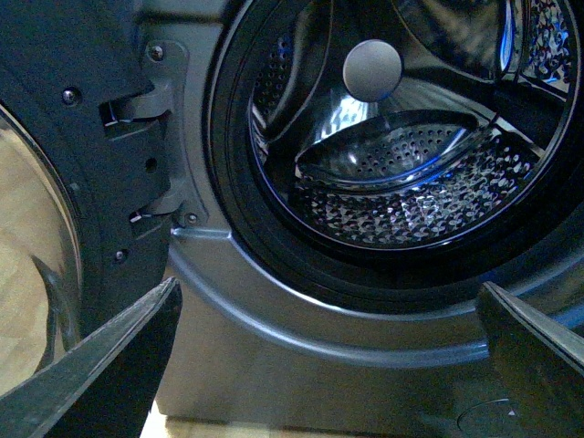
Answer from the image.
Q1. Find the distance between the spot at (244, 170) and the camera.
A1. 0.336 metres

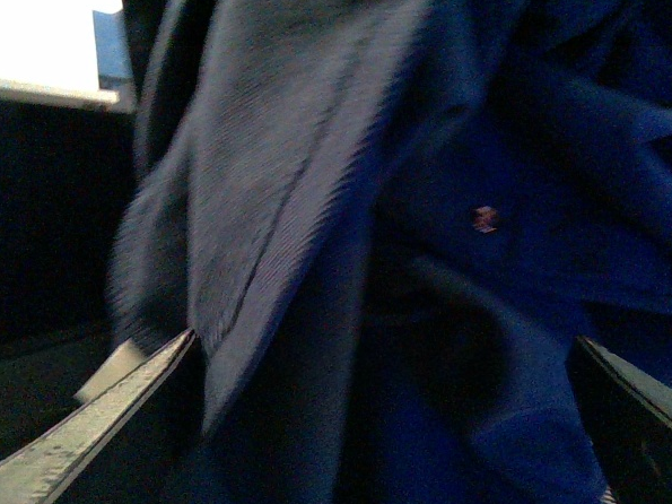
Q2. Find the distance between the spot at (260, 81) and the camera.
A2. 0.088 metres

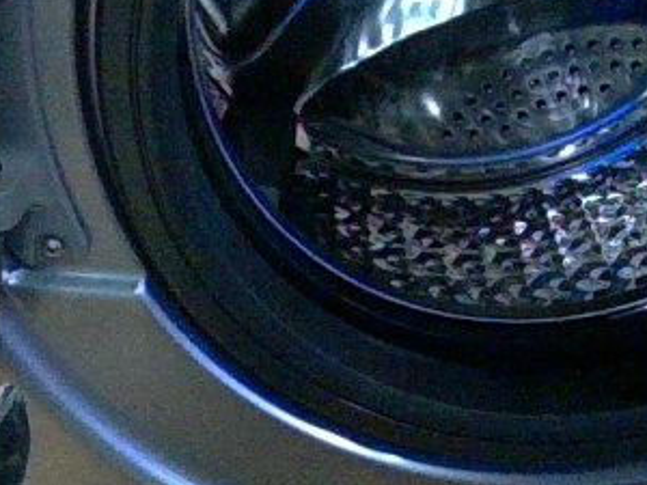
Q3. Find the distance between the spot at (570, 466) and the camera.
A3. 0.435 metres

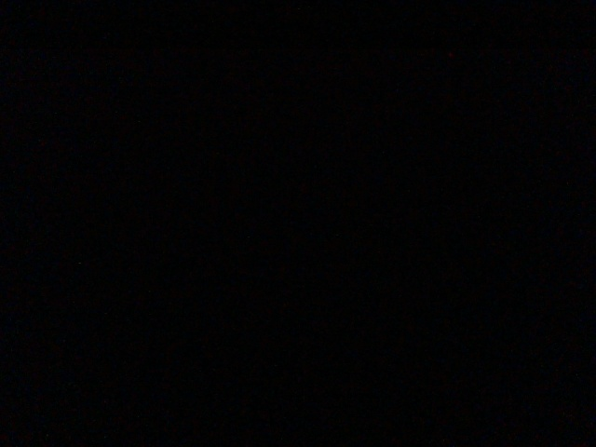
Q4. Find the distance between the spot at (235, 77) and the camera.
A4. 0.038 metres

